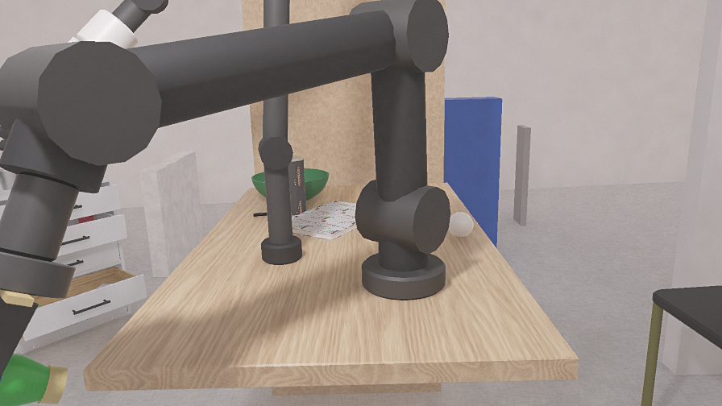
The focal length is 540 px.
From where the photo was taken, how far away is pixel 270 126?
2.894ft

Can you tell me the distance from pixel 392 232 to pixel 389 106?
17.7 cm

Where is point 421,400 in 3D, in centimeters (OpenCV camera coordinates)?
(20.4, 67.3, 182.3)

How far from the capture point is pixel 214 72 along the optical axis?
50.9 centimetres

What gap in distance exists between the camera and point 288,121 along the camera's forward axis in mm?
1639

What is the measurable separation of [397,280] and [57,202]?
46.1 centimetres

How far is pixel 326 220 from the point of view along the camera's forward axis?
45.37 inches

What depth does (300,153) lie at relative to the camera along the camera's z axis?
1.66 metres

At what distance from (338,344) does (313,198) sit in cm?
76.6

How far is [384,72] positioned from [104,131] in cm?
39.1

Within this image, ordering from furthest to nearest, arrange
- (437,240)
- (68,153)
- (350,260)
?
1. (350,260)
2. (437,240)
3. (68,153)

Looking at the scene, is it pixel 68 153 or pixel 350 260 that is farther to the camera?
pixel 350 260

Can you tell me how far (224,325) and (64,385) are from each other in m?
0.29

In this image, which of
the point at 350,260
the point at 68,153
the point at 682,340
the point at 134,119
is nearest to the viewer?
the point at 68,153

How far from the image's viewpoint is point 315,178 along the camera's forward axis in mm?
1447

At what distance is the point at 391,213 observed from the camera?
2.496 ft

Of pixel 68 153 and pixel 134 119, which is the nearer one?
pixel 68 153

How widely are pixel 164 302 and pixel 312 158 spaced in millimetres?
932

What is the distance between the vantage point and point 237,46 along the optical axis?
53.2 centimetres

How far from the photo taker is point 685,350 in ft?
6.22

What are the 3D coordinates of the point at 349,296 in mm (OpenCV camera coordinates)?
(-17, 138, 796)

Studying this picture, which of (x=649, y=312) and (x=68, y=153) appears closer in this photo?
(x=68, y=153)

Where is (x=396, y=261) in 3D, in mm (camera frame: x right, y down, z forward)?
(52, 86, 788)
